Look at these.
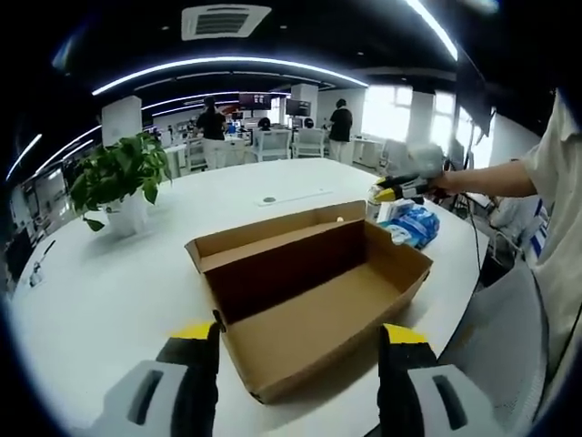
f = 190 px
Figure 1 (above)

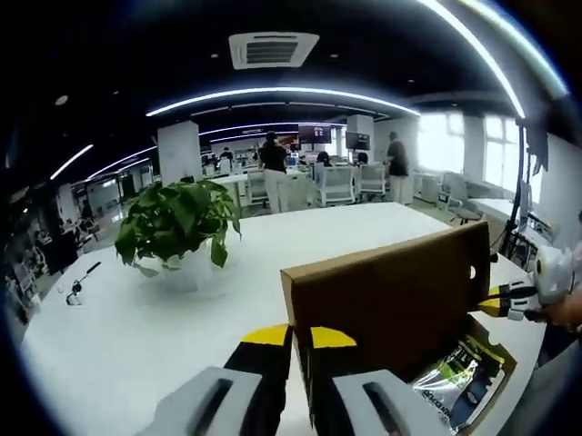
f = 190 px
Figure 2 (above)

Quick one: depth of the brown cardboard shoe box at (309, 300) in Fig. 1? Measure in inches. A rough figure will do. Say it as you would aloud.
eleven inches
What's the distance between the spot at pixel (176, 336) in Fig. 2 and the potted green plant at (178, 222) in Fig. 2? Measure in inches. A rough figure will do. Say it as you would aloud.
ten inches
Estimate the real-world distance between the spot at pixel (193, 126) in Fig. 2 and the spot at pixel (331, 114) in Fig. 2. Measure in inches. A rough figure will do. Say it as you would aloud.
one hundred sixty-six inches
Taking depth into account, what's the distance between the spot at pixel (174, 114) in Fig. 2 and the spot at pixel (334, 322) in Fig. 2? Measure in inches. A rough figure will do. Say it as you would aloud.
two hundred twenty-one inches
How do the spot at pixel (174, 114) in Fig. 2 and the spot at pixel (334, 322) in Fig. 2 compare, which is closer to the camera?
the spot at pixel (334, 322) in Fig. 2
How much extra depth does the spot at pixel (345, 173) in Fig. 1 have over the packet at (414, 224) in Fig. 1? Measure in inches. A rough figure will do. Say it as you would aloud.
twenty-one inches
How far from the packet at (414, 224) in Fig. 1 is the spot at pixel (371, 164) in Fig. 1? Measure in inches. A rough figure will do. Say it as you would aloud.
one hundred seventy-two inches
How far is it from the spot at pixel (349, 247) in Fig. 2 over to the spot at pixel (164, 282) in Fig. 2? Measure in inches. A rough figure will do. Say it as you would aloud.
twenty-five inches
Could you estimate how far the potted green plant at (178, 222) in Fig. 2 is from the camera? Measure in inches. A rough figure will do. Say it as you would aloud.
thirteen inches
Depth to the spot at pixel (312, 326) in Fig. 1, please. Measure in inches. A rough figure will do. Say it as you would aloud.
ten inches
